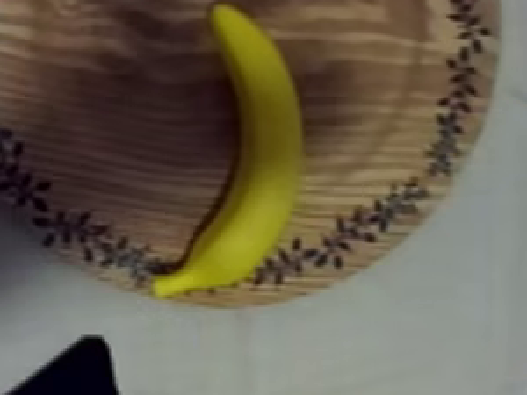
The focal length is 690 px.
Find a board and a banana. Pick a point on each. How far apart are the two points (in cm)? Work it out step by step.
Board: at (78, 28), depth ~ 31.0 cm
Banana: at (248, 153), depth ~ 32.9 cm
Offset in the image plane ~ 10.5 cm
Depth offset = 32.9 - 31.0 = 1.9 cm
Total distance = sqrt(offset in the image plane**2 + depth offset**2) = sqrt(10.5**2 + 1.9**2) = 10.7 cm
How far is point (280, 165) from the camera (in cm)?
32.4
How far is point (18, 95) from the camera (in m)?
0.30
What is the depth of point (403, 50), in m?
0.37
